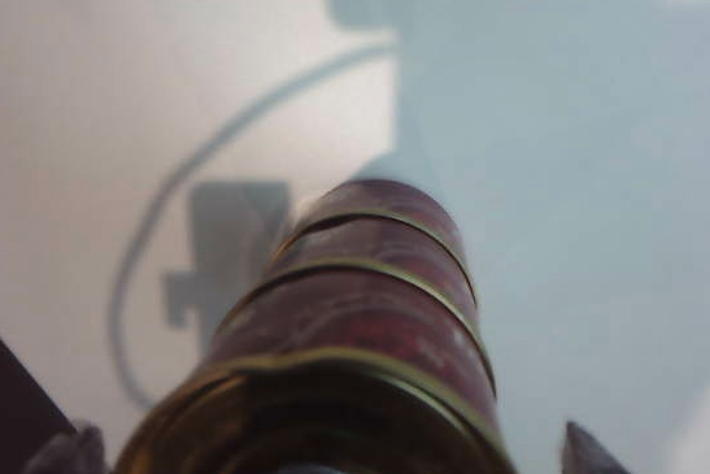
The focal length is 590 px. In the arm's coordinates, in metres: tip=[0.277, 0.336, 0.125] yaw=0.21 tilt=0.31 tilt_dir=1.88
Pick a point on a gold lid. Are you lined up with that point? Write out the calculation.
Gold lid: at (316, 447)
Where the gripper would land: (373, 254)
Gap right in the image ≈ 0.000 m
Gap up in the image ≈ 0.011 m (measured in the arm's xy plane; from this camera angle, the point appears below the landing spot)
Image right, in the arm's axes = (cos(yaw), sin(yaw)) = (cos(0.21), sin(0.21)) = (0.978, 0.208)
Image up, in the arm's axes = (-sin(yaw), cos(yaw)) = (-0.208, 0.978)
Move = gap right × image right + gap up × image up = 0.000 × (0.978, 0.208) + 0.011 × (-0.208, 0.978) = (-0.002, 0.011) m
Target = tip + move = (0.277, 0.336) + (-0.002, 0.011) = (0.275, 0.347) m
Distance to move = √((-0.002)² + 0.011²) = 0.011 m
Lined up (within 0.02 m)? 0.011 < 0.02, so yes
